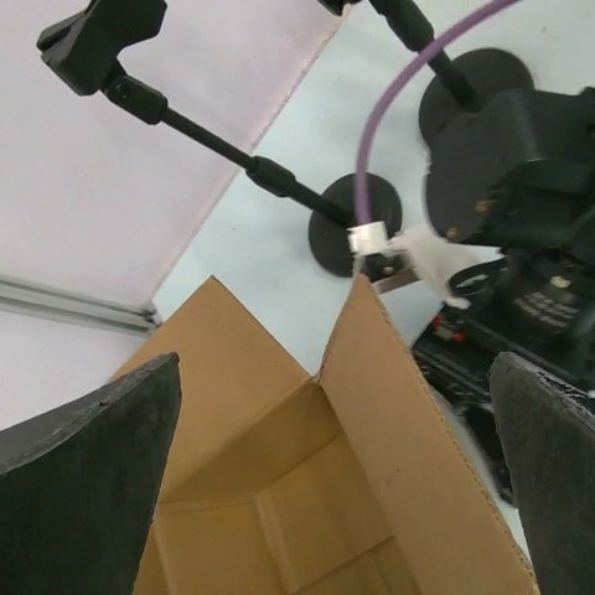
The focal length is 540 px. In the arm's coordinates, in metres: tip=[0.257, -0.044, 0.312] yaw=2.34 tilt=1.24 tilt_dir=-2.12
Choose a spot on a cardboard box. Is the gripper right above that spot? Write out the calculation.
Cardboard box: pixel (326, 501)
Where the gripper would land: (583, 421)
Error right in the picture ≈ -0.233 m
Error up in the picture ≈ -0.064 m
Picture right, in the arm's axes = (cos(yaw), sin(yaw)) = (cos(2.34), sin(2.34)) = (-0.696, 0.718)
Picture up, in the arm's axes = (-sin(yaw), cos(yaw)) = (-0.718, -0.696)
Move = error right × picture right + error up × picture up = -0.233 × (-0.696, 0.718) + (-0.064) × (-0.718, -0.696) = (0.208, -0.123) m
Target = tip + move = (0.257, -0.044) + (0.208, -0.123) = (0.465, -0.167) m
Length of the move = √(0.208² + (-0.123)²) = 0.242 m
Lined up (within 0.02 m)? 0.242 ≥ 0.02, so no
